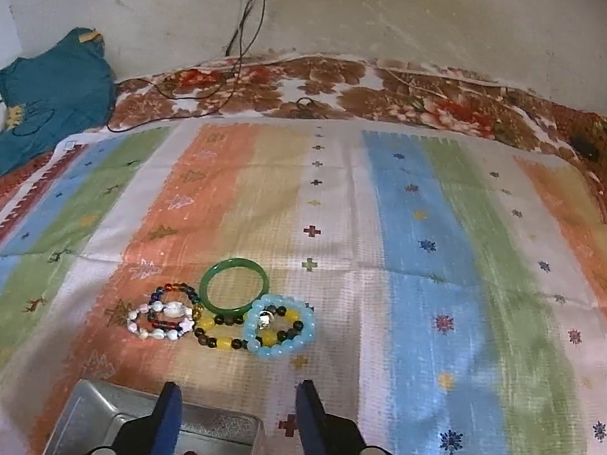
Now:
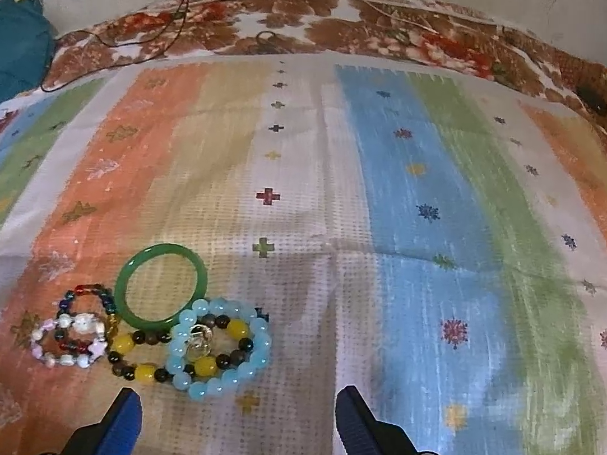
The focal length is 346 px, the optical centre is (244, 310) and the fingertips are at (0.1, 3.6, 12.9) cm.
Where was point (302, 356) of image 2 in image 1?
[336, 333]
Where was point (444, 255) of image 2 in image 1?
[437, 274]
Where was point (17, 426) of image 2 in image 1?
[109, 381]
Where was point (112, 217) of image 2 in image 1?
[193, 238]
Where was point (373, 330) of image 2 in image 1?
[385, 319]
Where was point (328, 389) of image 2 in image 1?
[355, 354]
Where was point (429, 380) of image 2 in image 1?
[425, 353]
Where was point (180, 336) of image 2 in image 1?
[250, 319]
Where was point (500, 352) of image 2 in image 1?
[479, 339]
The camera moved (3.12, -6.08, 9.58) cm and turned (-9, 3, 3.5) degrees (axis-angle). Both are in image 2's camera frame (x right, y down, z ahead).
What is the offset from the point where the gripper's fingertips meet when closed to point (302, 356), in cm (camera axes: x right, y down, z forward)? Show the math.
Same point in image 1: (336, 333)
Lens distortion: small
Corrected for the turn = (336, 333) rotated by (9, -3, -3.5) degrees = (317, 274)
Parallax in y = 274 - 356 = -82 px
Pixels from centre = 274 - 310 = -36 px
Depth = (focal length * move down - pixels from centre * move ahead) / parallax = (346 * (-6.08) - (-36) * 9.58) / (-82) = (-2103.68 - (-344.88)) / (-82) = -1758.8 / (-82) = 21.4 cm
Right of the camera = (x - centre x) * depth / focal length = (302 - 244) * 21.4 / 346 = 3.6 cm
Down from the camera = (y - centre y) * depth / focal length = (356 - 310) * 21.4 / 346 = 2.8 cm
Offset = (right, down, depth) - fingertips = (3.6, 2.8, 21.4) - (0.1, 3.6, 12.9) = (3.5, -0.8, 8.5) cm
Between the fingers? no
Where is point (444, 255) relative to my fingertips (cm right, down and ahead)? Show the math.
Same point in image 1: (437, 274)
Lens distortion: noticeable, but triangulation still works here
Corrected for the turn = (437, 274) rotated by (9, -3, -3.5) degrees = (415, 208)
Parallax in y = 208 - 255 = -47 px
Pixels from centre = 208 - 310 = -102 px
Depth = (focal length * move down - pixels from centre * move ahead) / parallax = (346 * (-6.08) - (-102) * 9.58) / (-47) = (-2103.68 - (-977.16)) / (-47) = -1126.52 / (-47) = 24.0 cm
Right of the camera ~ 15.9 cm
Down from the camera ~ -4.3 cm
Offset = (right, down, depth) - fingertips = (15.9, -4.3, 24.0) - (0.1, 3.6, 12.9) = (15.8, -7.9, 11.1) cm
Between the fingers? no
